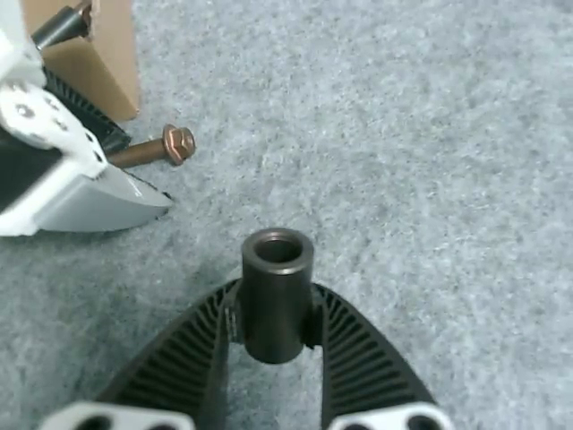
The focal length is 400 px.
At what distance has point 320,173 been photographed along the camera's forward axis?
0.19m

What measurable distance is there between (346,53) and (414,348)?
160 mm

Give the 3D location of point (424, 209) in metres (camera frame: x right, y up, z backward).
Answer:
(0.056, 0.003, -0.177)

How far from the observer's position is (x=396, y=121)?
20.1 cm

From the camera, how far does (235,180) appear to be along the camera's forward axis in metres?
0.20

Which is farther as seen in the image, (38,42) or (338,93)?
(38,42)

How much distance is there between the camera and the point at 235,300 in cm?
11.5

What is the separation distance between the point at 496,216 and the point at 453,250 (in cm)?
2.4

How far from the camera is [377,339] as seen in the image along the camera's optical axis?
97mm

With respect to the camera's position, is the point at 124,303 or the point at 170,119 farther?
the point at 170,119

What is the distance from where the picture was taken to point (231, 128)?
215 millimetres

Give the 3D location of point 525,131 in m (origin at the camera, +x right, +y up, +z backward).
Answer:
(0.107, 0.039, -0.188)

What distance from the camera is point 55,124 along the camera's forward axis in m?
0.11

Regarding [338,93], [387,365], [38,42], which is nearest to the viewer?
[387,365]

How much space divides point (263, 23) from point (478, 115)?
0.14m

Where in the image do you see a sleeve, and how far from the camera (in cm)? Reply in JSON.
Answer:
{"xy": [276, 287], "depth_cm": 10.4}

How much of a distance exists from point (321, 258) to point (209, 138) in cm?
9.2

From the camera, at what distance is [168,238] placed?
190mm
